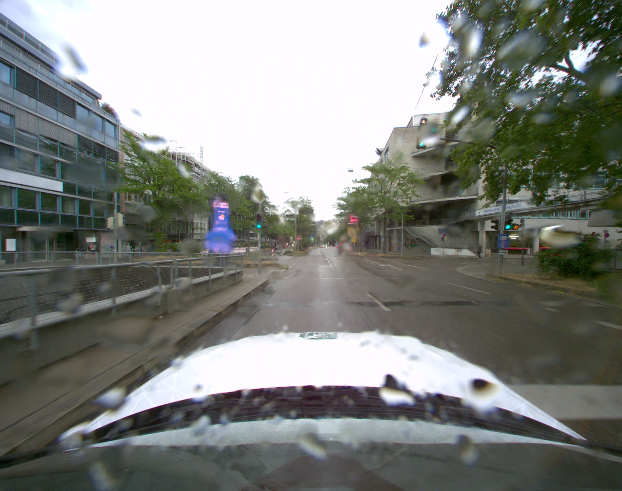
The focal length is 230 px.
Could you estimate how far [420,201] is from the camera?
39.4 metres

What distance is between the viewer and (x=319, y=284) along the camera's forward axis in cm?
936

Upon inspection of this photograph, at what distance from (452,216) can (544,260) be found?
29.5m

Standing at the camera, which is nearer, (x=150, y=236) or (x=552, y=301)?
(x=552, y=301)

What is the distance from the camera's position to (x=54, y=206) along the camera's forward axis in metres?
25.5

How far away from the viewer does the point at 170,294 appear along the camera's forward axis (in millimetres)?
4962

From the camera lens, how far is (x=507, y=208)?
24.1 metres

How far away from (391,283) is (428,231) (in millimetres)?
34127

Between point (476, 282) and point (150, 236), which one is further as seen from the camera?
point (150, 236)

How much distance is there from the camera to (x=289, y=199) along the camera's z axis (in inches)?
1829

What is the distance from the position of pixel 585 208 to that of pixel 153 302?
25.8 meters

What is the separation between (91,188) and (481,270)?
118 ft

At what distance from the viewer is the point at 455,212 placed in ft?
134

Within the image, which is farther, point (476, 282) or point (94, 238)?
point (94, 238)

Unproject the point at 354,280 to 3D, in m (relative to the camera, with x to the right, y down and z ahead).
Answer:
(1.82, 1.65, 10.74)

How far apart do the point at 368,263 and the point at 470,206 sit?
24875mm

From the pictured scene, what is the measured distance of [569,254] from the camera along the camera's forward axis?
877 cm

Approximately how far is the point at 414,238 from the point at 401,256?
12672mm

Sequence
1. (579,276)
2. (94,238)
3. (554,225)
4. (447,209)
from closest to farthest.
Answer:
1. (579,276)
2. (94,238)
3. (554,225)
4. (447,209)

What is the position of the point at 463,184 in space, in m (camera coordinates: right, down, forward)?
(8.91, -3.56, 13.98)

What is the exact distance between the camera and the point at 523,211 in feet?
73.0

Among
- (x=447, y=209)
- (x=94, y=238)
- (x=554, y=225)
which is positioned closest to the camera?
(x=94, y=238)

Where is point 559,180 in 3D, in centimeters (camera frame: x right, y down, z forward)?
(1385, -357, 1323)
